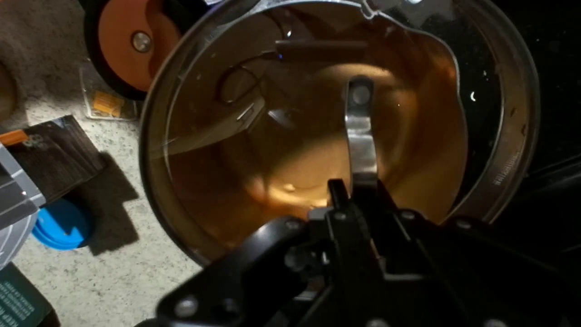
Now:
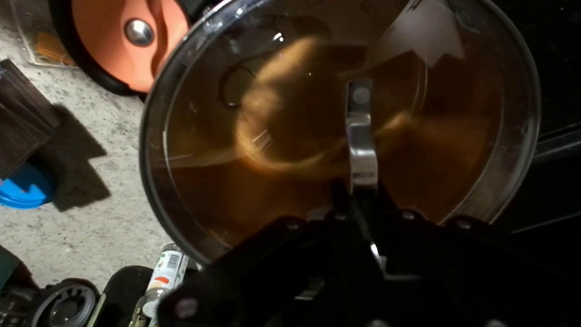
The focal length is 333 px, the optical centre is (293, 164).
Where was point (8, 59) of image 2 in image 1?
[71, 114]
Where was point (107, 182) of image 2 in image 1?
[136, 225]
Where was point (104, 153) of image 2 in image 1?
[136, 196]
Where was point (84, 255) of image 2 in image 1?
[109, 305]
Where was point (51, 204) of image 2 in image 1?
[86, 248]
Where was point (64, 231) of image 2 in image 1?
[95, 277]
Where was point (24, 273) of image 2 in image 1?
[54, 322]
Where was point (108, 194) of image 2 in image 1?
[136, 238]
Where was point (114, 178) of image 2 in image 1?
[142, 221]
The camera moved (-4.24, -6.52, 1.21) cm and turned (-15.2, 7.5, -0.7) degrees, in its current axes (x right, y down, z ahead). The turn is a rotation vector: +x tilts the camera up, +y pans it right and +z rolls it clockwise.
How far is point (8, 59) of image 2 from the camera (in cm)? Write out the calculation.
Same point in image 1: (71, 114)
Lens distortion: small
With the camera's turn undone = (71, 114) rotated by (15.2, -7.5, 0.7) degrees = (-21, 2)
Disparity in y = 2 - 59 = -57 px
Pixels from centre = 2 - 164 = -162 px
Depth = (focal length * move down - pixels from centre * move ahead) / disparity = (333 * (-6.52) - (-162) * 1.21) / (-57) = (-2171.16 - (-196.02)) / (-57) = -1975.14 / (-57) = 34.7 cm
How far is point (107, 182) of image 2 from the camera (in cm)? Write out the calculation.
Same point in image 1: (136, 225)
Lens distortion: small
With the camera's turn undone = (136, 225) rotated by (15.2, -7.5, 0.7) degrees = (81, 135)
Disparity in y = 135 - 182 = -47 px
Pixels from centre = 135 - 164 = -29 px
Depth = (focal length * move down - pixels from centre * move ahead) / disparity = (333 * (-6.52) - (-29) * 1.21) / (-47) = (-2171.16 - (-35.09)) / (-47) = -2136.07 / (-47) = 45.4 cm
